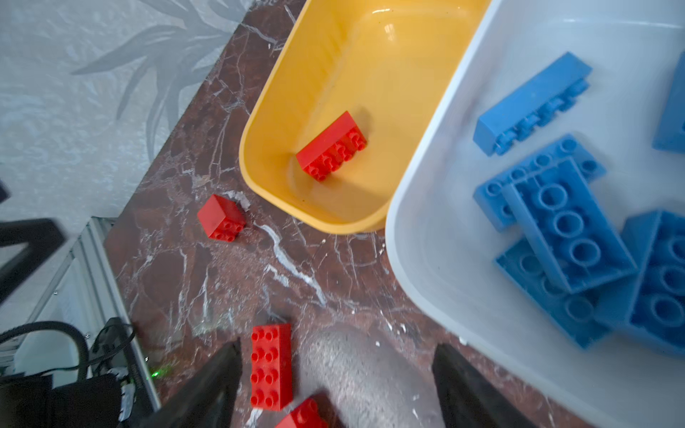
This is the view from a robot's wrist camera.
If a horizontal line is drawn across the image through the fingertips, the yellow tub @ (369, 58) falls above it.
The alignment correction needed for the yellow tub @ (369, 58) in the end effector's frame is 43 mm to the right and 112 mm up.
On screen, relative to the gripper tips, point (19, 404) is lower.
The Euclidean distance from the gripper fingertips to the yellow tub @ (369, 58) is 271 mm.
